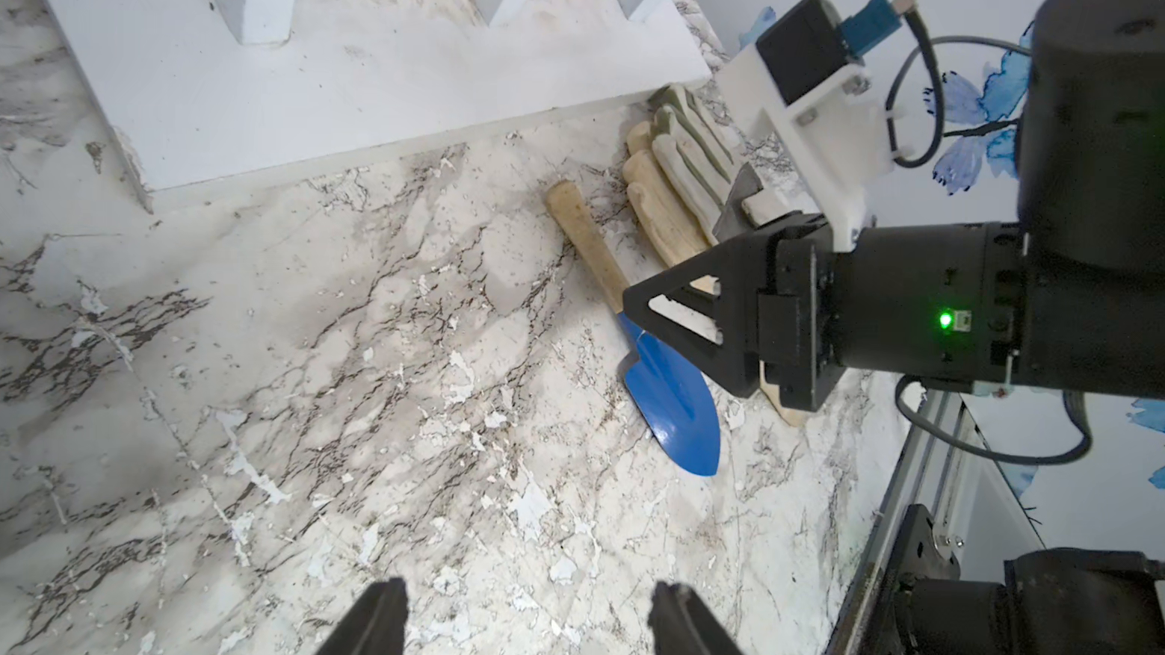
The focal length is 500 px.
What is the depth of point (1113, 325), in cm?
14.1
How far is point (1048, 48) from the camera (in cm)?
12.4
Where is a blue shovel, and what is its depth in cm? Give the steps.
Location: (667, 390)
Endpoints: (553, 187), (716, 471)
Size in pixels = √((716 - 553)² + (471 - 187)²) = 327 px
Actual size ≈ 21.3 cm
Distance = focal length × actual size / size in pixels = 500 × 21.3 / 327 = 32.6 cm
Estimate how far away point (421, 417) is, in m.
0.254
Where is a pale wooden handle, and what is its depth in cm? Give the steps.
Location: (568, 209)
Endpoints: (555, 184), (622, 308)
Size in pixels = √((622 - 555)² + (308 - 184)²) = 141 px
Actual size ≈ 8.8 cm
Distance = focal length × actual size / size in pixels = 500 × 8.8 / 141 = 31.2 cm
